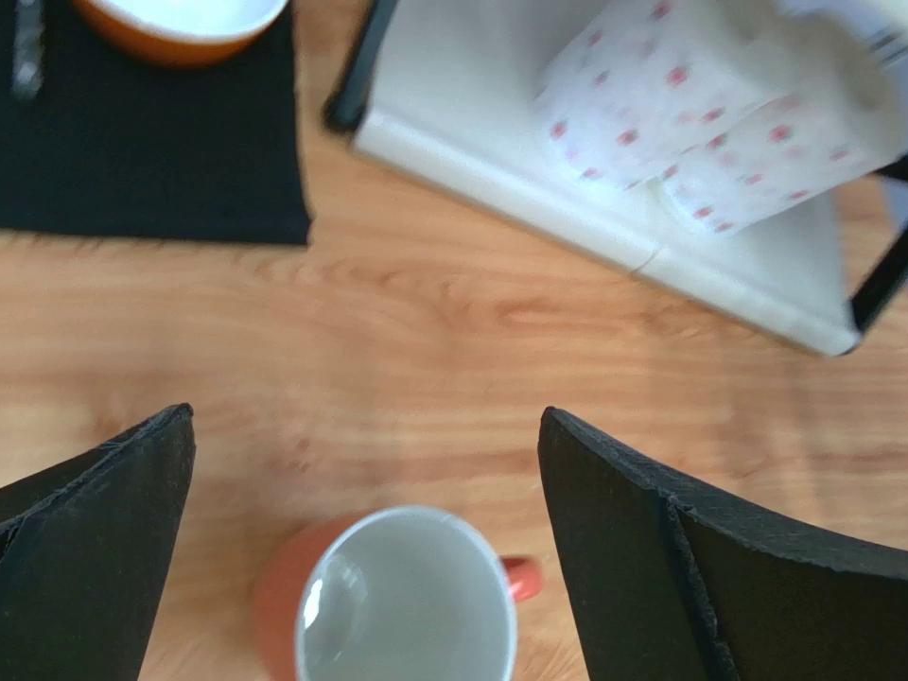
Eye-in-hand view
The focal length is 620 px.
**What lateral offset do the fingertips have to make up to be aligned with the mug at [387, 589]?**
right 9 mm

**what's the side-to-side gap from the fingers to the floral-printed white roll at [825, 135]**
right 264 mm

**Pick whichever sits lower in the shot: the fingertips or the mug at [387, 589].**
the mug at [387, 589]

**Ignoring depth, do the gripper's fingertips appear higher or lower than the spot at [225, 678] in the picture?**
higher

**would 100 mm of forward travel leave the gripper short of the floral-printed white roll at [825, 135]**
yes

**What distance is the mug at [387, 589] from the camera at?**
282 mm

